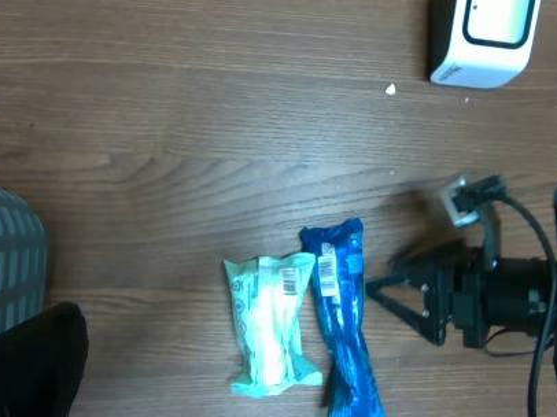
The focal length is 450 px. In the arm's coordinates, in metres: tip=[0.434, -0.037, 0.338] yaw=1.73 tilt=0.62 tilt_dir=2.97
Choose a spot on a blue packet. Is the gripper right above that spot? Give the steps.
Blue packet: at (332, 243)
Spot straight below the gripper: (233, 249)
Error right in the image ≈ 0.092 m
Error up in the image ≈ 0.006 m
Image right, in the arm's axes = (cos(yaw), sin(yaw)) = (cos(1.73), sin(1.73)) = (-0.159, 0.987)
Image up, in the arm's axes = (-sin(yaw), cos(yaw)) = (-0.987, -0.159)
Move = error right * image right + error up * image up = 0.092 * (-0.159, 0.987) + 0.006 * (-0.987, -0.159) = (-0.021, 0.090) m
New position = tip + move = (0.434, -0.037) + (-0.021, 0.090) = (0.413, 0.053) m
Distance to move = sqrt((-0.021)^2 + 0.090^2) = 0.092 m
Lined up (within 0.02 m)? 0.092 >= 0.02, so no
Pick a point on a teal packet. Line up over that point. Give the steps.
Teal packet: at (268, 280)
Spot straight below the gripper: (233, 249)
Error right in the image ≈ 0.030 m
Error up in the image ≈ -0.026 m
Image right, in the arm's axes = (cos(yaw), sin(yaw)) = (cos(1.73), sin(1.73)) = (-0.159, 0.987)
Image up, in the arm's axes = (-sin(yaw), cos(yaw)) = (-0.987, -0.159)
Move = error right * image right + error up * image up = 0.030 * (-0.159, 0.987) + (-0.026) * (-0.987, -0.159) = (0.021, 0.034) m
New position = tip + move = (0.434, -0.037) + (0.021, 0.034) = (0.455, -0.003) m
Distance to move = sqrt(0.021^2 + 0.034^2) = 0.040 m
Lined up before the move (within 0.02 m)? 0.040 >= 0.02, so no
